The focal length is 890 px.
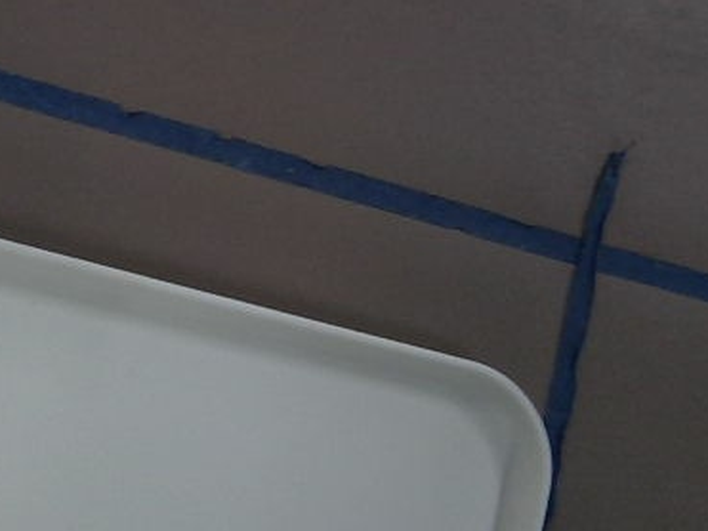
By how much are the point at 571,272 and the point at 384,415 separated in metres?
0.085

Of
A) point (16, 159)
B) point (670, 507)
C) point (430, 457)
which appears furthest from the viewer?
point (670, 507)

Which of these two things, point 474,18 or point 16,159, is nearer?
point 16,159

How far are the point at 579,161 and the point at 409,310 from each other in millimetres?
83

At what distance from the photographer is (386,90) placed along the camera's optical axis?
12.09 inches

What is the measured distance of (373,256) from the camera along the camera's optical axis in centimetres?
29.8

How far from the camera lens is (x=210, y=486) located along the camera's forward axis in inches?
10.65

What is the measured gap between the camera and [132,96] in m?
0.283

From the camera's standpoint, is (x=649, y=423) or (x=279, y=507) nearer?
(x=279, y=507)

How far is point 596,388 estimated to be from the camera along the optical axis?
0.313 m

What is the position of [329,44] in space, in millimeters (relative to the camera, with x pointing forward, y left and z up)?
(304, 9, 75)

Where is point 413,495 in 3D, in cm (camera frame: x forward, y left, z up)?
(28.7, -1.9, -7.4)

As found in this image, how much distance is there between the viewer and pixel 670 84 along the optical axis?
337 millimetres

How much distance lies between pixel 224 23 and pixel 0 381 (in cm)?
13.6

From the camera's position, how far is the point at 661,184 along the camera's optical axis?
13.03 inches

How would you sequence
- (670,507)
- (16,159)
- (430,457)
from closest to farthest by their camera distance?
(16,159)
(430,457)
(670,507)

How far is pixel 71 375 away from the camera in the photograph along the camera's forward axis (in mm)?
263

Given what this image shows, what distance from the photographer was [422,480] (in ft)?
0.947

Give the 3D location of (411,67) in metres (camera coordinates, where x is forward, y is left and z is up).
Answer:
(0.311, -0.019, 0.068)

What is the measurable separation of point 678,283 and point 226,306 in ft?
0.536

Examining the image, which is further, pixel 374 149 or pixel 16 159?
pixel 374 149

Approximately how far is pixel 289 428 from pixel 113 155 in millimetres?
103

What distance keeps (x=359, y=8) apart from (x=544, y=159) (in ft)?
0.272
